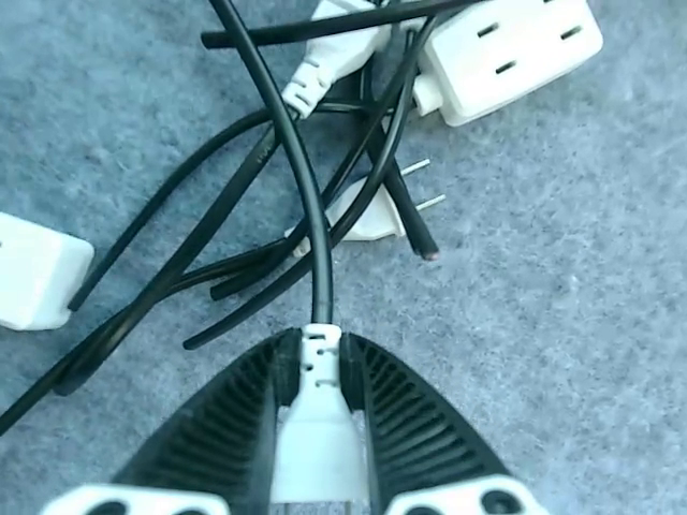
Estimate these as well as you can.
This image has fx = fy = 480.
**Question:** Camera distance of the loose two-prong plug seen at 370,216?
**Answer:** Looks like 0.153 m.

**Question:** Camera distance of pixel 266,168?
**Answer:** Looks like 0.160 m.

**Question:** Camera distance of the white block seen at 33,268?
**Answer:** Looks like 0.140 m.

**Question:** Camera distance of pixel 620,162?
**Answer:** Looks like 0.167 m.

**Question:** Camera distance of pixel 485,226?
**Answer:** Looks like 0.166 m.

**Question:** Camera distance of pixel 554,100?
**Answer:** Looks like 0.164 m.

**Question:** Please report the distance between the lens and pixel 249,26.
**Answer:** The camera is 0.156 m from pixel 249,26.

